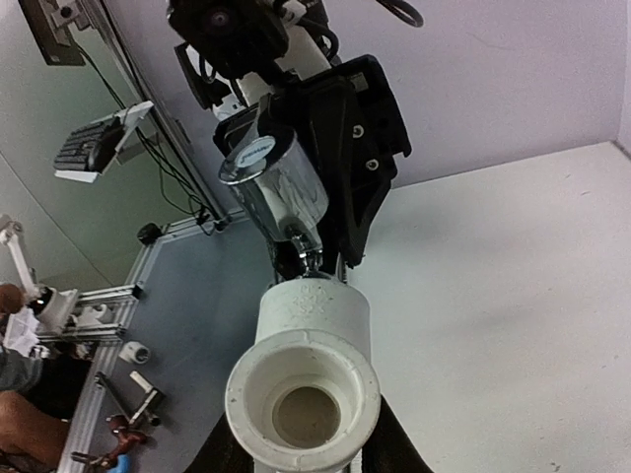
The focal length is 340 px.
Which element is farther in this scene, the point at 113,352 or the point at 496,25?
the point at 113,352

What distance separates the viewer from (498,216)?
0.571m

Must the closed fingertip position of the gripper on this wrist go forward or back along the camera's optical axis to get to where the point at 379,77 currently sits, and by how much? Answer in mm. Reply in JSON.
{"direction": "forward", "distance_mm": 62}

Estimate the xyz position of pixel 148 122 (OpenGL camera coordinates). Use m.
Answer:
(-0.350, 0.251, -0.661)

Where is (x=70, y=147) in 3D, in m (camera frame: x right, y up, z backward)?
(-0.631, 0.239, -0.730)

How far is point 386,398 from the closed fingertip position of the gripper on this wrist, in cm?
38.0

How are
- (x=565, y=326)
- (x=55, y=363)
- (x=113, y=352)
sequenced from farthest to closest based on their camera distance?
(x=55, y=363) → (x=113, y=352) → (x=565, y=326)

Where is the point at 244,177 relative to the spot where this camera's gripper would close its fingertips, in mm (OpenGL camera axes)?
(-22, 69, -6)

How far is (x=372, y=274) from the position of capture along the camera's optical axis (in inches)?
23.02

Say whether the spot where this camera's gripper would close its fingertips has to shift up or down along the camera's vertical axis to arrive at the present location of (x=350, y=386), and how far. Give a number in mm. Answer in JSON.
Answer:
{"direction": "up", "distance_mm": 18}

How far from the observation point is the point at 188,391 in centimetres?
51.9

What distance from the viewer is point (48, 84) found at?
3.043ft

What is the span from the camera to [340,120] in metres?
0.138

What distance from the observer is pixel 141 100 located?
602mm

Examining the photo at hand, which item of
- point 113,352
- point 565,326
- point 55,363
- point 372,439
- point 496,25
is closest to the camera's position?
point 372,439

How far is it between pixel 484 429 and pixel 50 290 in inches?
40.78

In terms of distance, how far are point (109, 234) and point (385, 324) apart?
1428 millimetres

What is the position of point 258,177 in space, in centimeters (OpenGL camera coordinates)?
(-1.4, 1.7, -9.8)

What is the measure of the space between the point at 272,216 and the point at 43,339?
103.8 centimetres

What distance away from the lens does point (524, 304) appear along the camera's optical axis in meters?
0.435

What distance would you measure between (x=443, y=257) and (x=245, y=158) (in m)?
0.520

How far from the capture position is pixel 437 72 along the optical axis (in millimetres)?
574

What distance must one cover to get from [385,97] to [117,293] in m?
0.828

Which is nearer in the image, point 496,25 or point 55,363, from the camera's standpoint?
point 496,25

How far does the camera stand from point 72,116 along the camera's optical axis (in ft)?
3.384

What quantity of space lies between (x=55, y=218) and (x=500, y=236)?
1799 mm

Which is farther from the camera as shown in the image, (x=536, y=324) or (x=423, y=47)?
(x=423, y=47)
